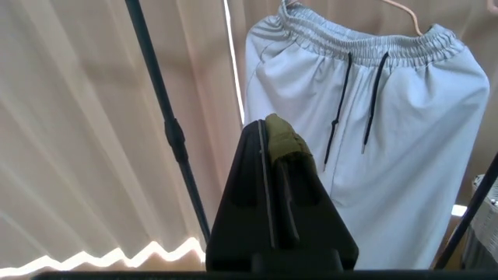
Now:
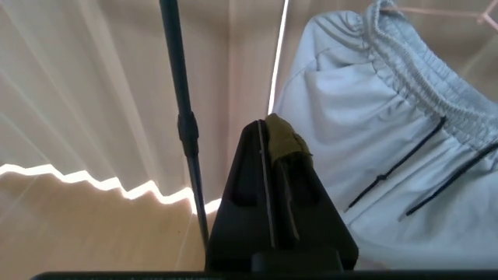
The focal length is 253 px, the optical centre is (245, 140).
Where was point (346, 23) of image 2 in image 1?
[270, 23]
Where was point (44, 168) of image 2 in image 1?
[39, 262]
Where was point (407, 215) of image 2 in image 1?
[365, 144]
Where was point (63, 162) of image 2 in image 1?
[59, 248]
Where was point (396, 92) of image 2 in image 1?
[318, 54]
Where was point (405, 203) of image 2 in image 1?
[360, 135]
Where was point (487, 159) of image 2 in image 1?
[385, 68]
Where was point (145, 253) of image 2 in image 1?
out of view
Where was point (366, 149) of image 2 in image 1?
[318, 109]
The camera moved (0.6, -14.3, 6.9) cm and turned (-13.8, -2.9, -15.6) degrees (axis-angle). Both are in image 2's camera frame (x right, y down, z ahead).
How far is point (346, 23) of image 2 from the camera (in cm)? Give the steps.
In image 1: (270, 23)
Lens distortion: small
Without the rotation = (270, 23) rotated by (13.8, 2.9, 15.6) degrees = (333, -47)
Shift in y = -47 - 23 = -70 px
Pixels from centre = -47 - 140 = -187 px
Depth = (focal length * move down - pixels from centre * move ahead) / shift = (253 * (-14.3) - (-187) * 6.9) / (-70) = (-3617.9 - (-1290.3)) / (-70) = -2327.6 / (-70) = 33.3 cm
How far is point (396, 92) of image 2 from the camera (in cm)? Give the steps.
In image 1: (318, 54)
Lens distortion: small
Without the rotation = (318, 54) rotated by (13.8, 2.9, 15.6) degrees = (373, 6)
Shift in y = 6 - 92 = -86 px
Pixels from centre = 6 - 140 = -134 px
Depth = (focal length * move down - pixels from centre * move ahead) / shift = (253 * (-14.3) - (-134) * 6.9) / (-86) = (-3617.9 - (-924.6)) / (-86) = -2693.3 / (-86) = 31.3 cm
